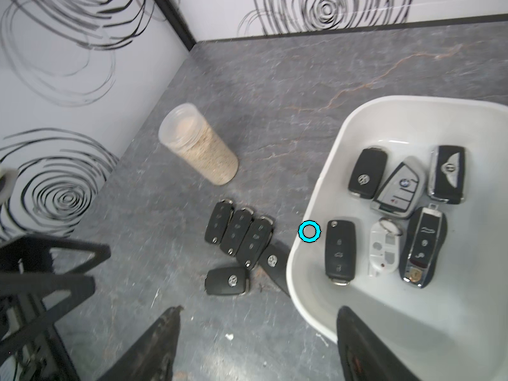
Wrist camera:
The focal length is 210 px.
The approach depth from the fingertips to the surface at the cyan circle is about 128 millimetres.
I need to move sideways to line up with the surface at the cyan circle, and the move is 55 millimetres right.
